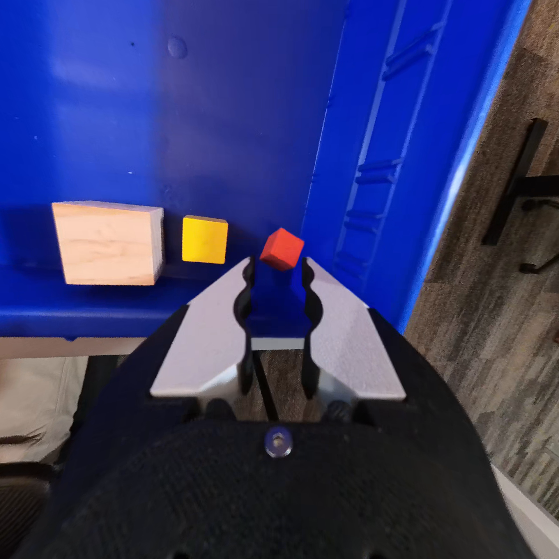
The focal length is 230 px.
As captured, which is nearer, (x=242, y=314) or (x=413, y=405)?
(x=413, y=405)

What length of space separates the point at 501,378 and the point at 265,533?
2.449 meters

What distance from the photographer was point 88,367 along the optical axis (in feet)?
1.183

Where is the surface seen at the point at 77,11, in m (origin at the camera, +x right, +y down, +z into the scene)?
(-0.098, -0.130, 0.113)

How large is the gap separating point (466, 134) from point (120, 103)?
6.50 inches

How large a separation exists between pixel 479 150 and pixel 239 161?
1.358m

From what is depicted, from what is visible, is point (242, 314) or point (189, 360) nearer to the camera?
point (189, 360)

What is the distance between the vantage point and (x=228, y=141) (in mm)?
148

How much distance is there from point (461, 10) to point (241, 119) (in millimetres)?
108

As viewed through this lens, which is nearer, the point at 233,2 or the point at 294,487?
the point at 294,487

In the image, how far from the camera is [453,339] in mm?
1434

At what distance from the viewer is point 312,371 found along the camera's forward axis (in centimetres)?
7.2

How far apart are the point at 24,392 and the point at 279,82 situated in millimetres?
421

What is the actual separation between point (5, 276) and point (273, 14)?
8.23 inches

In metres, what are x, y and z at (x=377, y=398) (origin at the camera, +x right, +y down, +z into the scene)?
(0.026, 0.032, 0.062)

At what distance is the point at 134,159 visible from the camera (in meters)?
0.138

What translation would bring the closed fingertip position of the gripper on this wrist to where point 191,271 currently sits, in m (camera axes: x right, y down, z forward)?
(-0.063, 0.009, 0.016)

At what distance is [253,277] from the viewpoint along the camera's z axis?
125 mm

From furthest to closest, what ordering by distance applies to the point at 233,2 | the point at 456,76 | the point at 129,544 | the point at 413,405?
the point at 233,2
the point at 456,76
the point at 413,405
the point at 129,544

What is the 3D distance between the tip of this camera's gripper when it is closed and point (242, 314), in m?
0.059

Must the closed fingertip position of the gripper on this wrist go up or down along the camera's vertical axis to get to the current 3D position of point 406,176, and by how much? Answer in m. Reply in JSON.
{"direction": "up", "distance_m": 0.029}

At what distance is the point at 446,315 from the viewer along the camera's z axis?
134.3 centimetres

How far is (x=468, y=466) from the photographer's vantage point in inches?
1.96

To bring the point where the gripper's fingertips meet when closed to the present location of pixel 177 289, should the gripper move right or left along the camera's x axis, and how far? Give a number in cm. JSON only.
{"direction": "left", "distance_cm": 6.6}

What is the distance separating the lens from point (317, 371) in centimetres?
7.0

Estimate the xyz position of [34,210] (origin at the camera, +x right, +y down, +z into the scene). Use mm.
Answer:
(-139, -39, 133)

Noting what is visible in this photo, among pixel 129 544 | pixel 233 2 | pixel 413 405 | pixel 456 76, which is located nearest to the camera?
pixel 129 544
